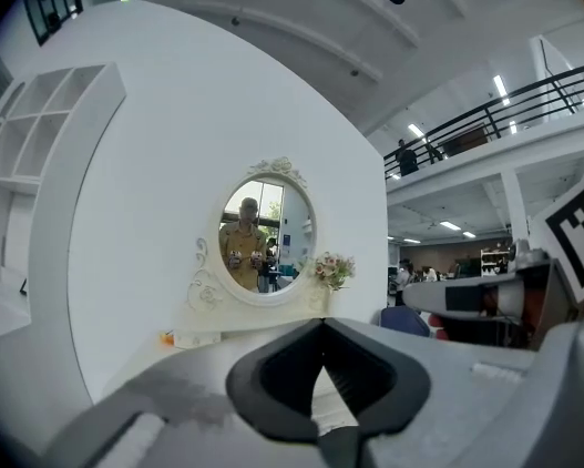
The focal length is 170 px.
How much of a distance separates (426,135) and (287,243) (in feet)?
12.820

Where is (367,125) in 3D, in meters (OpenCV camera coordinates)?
(1.892, -2.844, 3.601)

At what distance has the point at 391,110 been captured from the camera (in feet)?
9.803

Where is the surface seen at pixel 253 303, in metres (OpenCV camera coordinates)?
(-0.169, 0.294, 0.689)

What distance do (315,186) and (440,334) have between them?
0.857 metres

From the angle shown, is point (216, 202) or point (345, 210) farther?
point (345, 210)

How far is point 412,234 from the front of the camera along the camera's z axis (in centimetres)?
502.1

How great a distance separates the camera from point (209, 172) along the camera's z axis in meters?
0.694

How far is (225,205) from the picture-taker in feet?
2.319

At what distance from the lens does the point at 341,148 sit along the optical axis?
102.7 cm

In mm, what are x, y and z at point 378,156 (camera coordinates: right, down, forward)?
(718, -659, 1217)

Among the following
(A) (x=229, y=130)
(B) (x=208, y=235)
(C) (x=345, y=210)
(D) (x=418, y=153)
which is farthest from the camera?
(D) (x=418, y=153)

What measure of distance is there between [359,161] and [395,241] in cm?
517.8

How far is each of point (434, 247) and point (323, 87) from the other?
23.023 ft

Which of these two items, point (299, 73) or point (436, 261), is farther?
point (436, 261)

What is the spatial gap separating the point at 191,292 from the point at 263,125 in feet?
2.847

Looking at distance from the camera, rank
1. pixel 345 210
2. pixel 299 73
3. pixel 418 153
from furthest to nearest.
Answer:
pixel 299 73 → pixel 418 153 → pixel 345 210

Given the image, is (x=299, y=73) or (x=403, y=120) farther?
(x=403, y=120)

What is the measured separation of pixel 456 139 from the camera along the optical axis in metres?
2.108

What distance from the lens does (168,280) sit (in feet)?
1.951

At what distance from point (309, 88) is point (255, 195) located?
984mm

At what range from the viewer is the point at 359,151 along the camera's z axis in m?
1.110

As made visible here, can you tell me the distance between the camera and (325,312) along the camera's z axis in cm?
80.3
